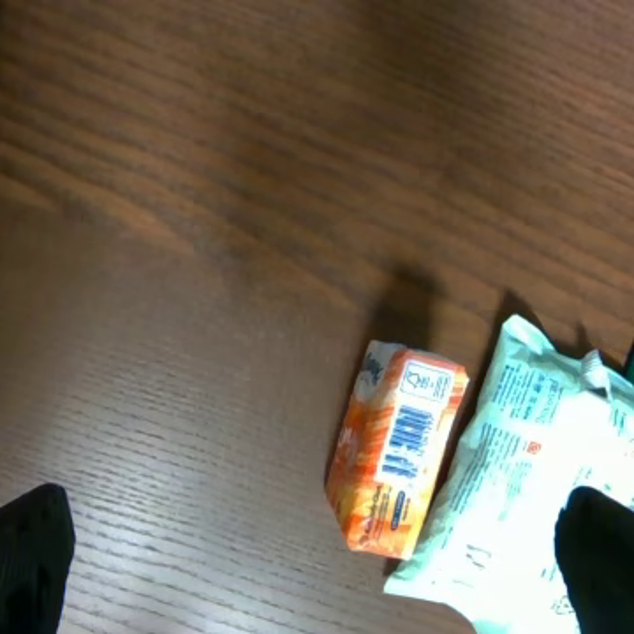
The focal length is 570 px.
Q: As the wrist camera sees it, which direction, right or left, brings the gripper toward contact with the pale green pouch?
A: Right
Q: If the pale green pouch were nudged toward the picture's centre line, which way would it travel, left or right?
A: Left
